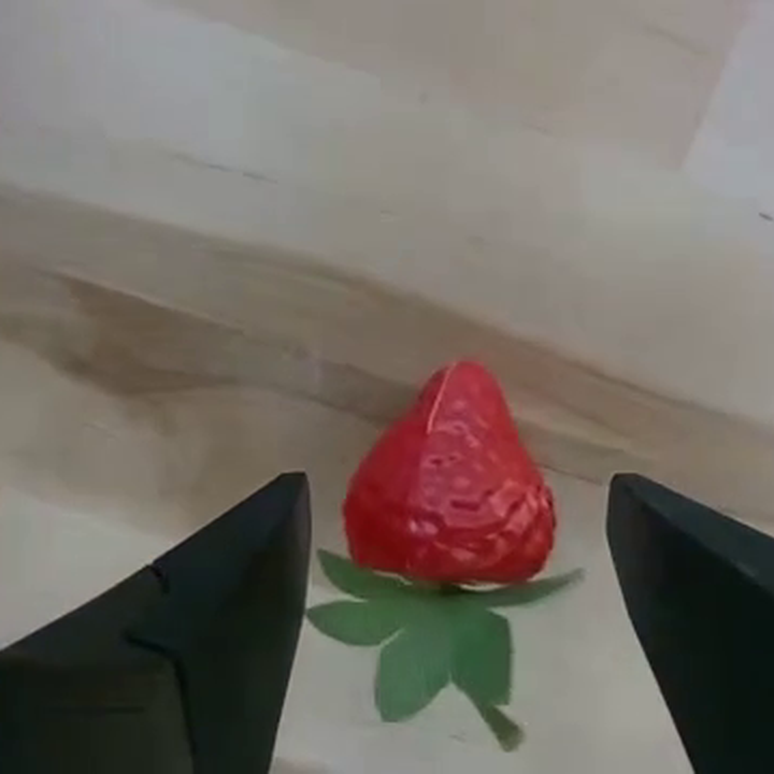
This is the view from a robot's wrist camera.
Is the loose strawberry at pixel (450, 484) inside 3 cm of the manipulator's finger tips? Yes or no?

yes

